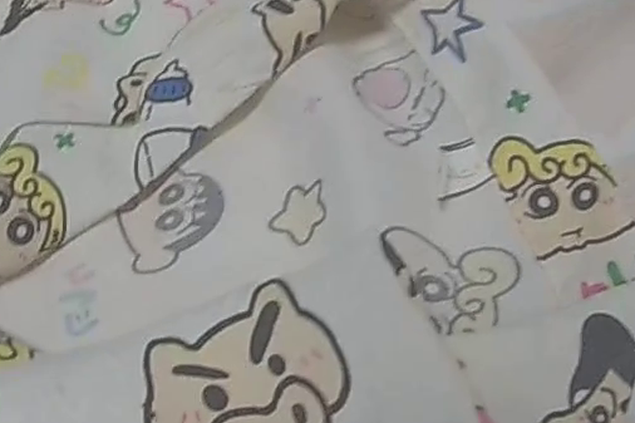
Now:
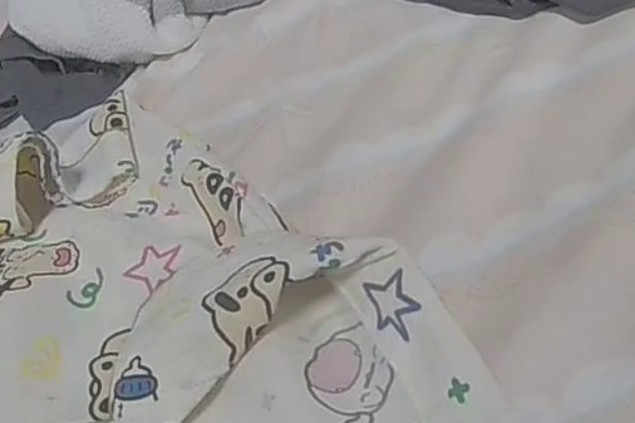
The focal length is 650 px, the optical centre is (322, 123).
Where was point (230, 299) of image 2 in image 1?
[283, 3]
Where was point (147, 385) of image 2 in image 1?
[181, 88]
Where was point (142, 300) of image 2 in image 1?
[180, 27]
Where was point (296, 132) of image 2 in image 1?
out of view
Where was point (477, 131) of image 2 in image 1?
out of view
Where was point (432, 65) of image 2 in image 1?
out of view
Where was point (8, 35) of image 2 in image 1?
out of view
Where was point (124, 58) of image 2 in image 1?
out of view
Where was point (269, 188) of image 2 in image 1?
out of view
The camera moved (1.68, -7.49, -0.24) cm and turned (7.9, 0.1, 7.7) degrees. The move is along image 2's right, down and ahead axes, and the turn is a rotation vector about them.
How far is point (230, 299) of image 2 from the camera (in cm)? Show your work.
Same point in image 1: (283, 3)
Lens distortion: small
Without the rotation = (283, 3) rotated by (-7.9, -0.1, -7.7) degrees = (273, 100)
Disparity in y = 100 − 299 = -199 px
Pixels from centre = 100 − 123 = -23 px
Depth = (focal length × move down − pixels from centre × move ahead) / disparity = (650 × (-7.49) − (-23) × (-0.24)) / (-199) = (-4868.5 − 5.52) / (-199) = -4874.02 / (-199) = 24.5 cm
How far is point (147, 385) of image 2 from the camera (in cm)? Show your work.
Same point in image 1: (181, 88)
Lens distortion: too large to triangulate
Estimated depth ≈ 23.8 cm
